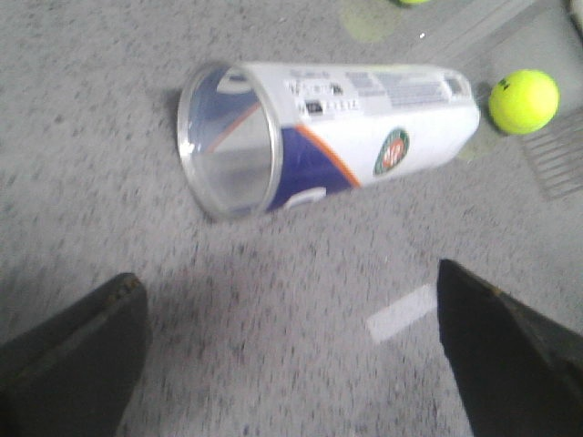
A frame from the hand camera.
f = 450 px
To grasp the can at (276, 136), what opening width is needed? No need to be exact.
=> 7 centimetres
How do the ball at (523, 104) and the can at (276, 136) compare, which is closer to the camera?
=> the can
Determine the distance from the can at (276, 136) to the ball at (523, 104). No need to be exact.
=> 37 centimetres
